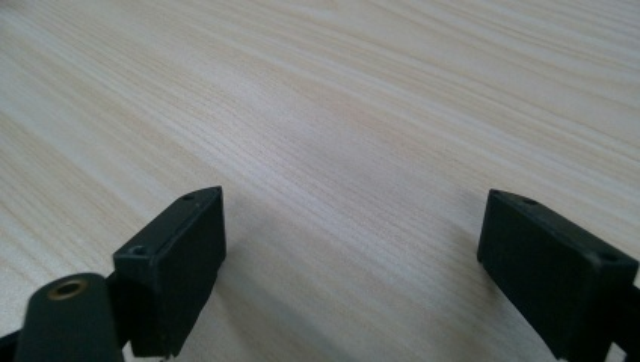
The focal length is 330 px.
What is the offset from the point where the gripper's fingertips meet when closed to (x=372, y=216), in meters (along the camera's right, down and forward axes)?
(0.009, 0.004, 0.000)

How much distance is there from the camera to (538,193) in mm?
116

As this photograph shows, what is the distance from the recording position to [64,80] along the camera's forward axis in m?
0.142

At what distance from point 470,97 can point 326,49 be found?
0.217ft

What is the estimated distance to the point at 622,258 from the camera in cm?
6.0

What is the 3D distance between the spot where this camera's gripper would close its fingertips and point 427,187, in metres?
0.031

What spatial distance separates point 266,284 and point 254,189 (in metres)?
0.034

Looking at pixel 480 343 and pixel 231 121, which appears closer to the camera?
pixel 480 343

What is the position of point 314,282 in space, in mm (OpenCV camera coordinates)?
(-1, 31, 102)

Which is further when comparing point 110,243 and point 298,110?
point 298,110

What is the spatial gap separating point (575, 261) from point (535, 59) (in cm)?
12.0

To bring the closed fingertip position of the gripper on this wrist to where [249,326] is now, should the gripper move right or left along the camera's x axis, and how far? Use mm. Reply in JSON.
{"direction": "left", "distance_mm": 29}

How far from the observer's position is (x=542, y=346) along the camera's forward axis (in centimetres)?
9.4

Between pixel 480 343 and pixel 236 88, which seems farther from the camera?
pixel 236 88

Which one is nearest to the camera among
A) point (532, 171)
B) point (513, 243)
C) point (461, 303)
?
point (513, 243)

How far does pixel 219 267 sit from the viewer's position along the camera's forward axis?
0.101 metres

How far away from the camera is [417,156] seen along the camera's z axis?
4.86 inches

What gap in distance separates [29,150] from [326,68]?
0.402ft

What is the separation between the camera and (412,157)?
0.404 ft

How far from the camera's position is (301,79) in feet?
0.463

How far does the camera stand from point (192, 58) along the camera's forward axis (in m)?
0.148

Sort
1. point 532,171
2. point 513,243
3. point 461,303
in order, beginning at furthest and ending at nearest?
point 532,171 > point 461,303 > point 513,243

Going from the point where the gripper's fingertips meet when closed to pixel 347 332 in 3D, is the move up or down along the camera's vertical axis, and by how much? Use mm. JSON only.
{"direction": "down", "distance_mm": 36}

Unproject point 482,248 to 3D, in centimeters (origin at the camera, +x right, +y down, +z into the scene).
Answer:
(5.0, 2.0, 10.0)

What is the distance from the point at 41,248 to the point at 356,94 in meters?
0.126

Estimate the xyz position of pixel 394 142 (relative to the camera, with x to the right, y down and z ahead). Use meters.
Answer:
(0.029, -0.015, 0.126)

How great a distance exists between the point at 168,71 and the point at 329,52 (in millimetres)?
72
